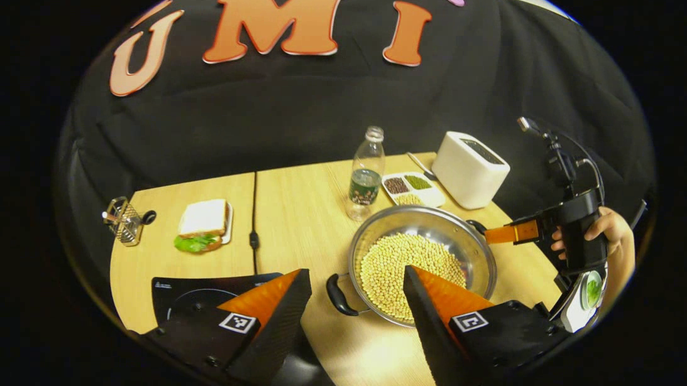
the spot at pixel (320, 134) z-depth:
54 cm
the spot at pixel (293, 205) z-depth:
45 cm
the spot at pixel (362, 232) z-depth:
33 cm
